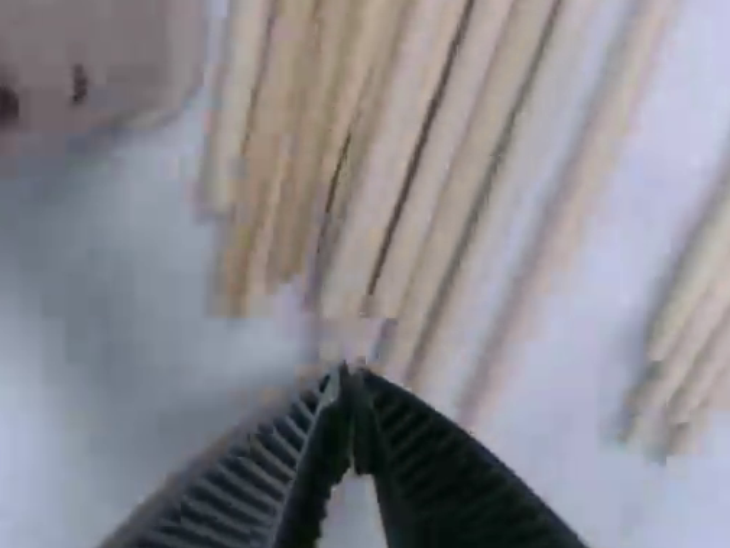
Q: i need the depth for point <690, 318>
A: Around 12.3 cm.
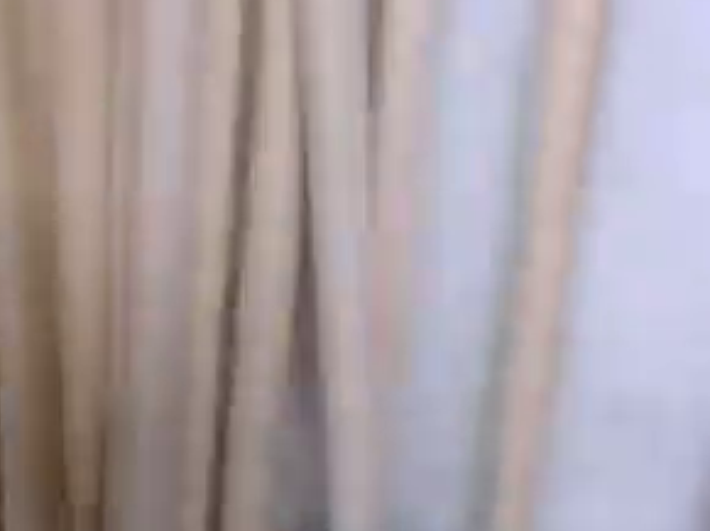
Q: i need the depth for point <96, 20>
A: Around 11.4 cm.
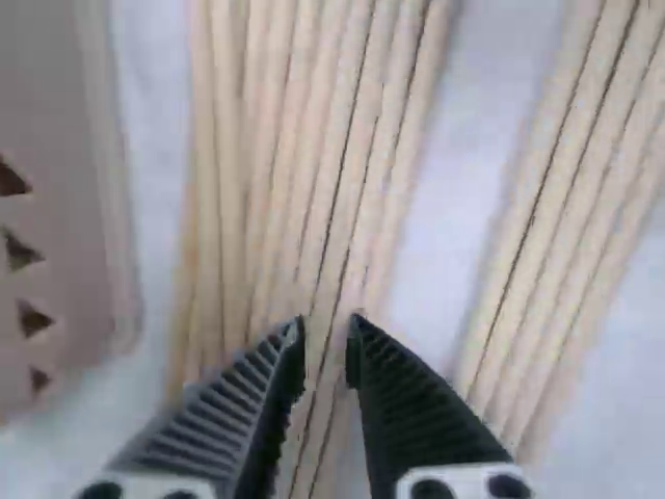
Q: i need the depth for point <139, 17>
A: Around 11.9 cm.
